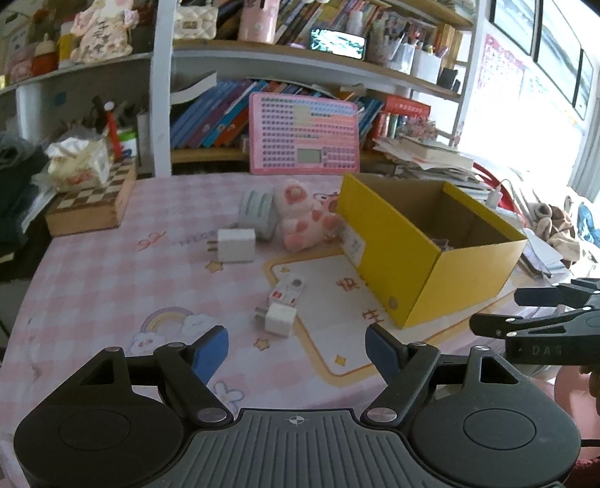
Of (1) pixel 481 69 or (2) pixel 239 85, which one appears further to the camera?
(1) pixel 481 69

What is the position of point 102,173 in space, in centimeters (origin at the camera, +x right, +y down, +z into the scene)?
(-37.0, -13.8, 44.0)

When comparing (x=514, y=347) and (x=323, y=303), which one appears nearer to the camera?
(x=514, y=347)

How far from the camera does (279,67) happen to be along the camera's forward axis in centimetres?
79.0

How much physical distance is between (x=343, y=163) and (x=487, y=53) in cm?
118.9

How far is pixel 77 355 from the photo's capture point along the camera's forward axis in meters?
0.22

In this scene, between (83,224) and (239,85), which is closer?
(83,224)

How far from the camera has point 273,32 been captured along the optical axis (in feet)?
1.80

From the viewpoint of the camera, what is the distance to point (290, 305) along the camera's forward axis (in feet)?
1.06

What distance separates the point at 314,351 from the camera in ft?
0.94

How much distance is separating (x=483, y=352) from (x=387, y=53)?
32.45 inches

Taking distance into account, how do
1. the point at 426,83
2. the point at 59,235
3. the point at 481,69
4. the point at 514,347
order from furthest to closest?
the point at 481,69, the point at 426,83, the point at 59,235, the point at 514,347

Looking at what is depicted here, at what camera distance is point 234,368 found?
256 mm

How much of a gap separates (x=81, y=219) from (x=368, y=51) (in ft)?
2.74

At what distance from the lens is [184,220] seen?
47.1 centimetres

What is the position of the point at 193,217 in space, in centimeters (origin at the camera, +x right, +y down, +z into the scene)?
(-18.5, -4.7, 48.0)

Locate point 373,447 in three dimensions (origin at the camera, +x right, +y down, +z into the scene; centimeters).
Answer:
(1.5, 4.1, 4.7)

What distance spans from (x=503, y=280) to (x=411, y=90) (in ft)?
3.15

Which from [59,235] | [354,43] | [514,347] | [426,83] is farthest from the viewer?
[426,83]

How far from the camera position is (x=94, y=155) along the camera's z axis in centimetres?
41.4

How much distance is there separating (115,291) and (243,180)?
0.41 meters

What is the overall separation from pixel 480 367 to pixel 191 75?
950mm

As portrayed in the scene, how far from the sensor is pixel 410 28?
609 mm
